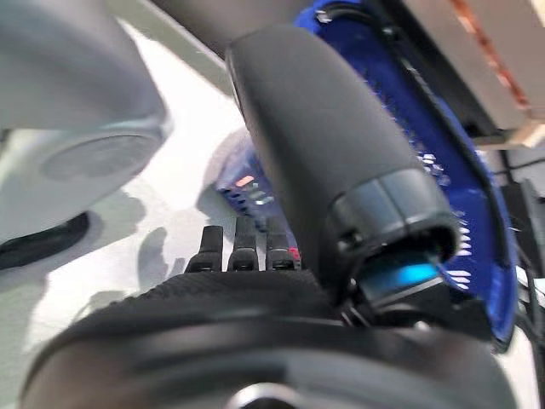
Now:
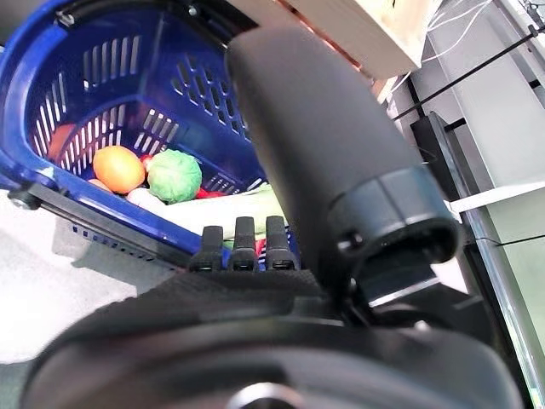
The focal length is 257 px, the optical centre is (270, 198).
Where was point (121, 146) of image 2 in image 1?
hidden
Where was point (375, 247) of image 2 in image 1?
on the gripper
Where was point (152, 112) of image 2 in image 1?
hidden
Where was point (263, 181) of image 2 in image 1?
hidden
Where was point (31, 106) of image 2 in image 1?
hidden
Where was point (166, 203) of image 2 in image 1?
hidden
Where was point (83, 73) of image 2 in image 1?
hidden
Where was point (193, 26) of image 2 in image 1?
[383, 44]
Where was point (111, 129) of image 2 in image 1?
hidden
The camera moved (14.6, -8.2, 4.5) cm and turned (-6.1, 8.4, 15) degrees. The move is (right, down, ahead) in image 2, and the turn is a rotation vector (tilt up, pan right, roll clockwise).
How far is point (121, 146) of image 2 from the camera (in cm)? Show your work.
Same point in image 1: hidden, so can't triangulate
Depth by eye ≈ 44.8 cm
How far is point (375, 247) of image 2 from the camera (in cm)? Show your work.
Same point in image 1: it moves with the camera, so can't triangulate
Depth by eye ≈ 4.9 cm
